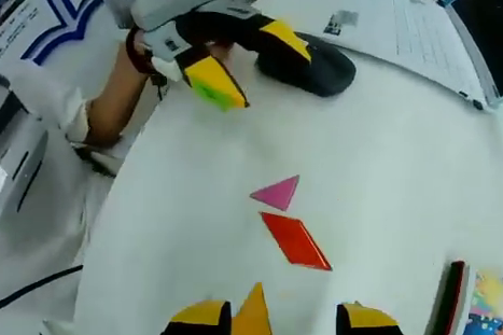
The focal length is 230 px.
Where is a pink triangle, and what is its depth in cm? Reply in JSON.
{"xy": [277, 193], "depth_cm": 17.2}
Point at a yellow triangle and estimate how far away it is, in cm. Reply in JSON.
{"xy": [253, 334], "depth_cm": 14.2}
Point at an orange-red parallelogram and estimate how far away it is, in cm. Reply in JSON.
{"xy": [295, 240], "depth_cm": 16.2}
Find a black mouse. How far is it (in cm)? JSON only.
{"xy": [331, 71], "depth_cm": 18.1}
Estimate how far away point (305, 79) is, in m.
0.185
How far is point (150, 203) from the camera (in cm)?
17.1
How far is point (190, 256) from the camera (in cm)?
15.9
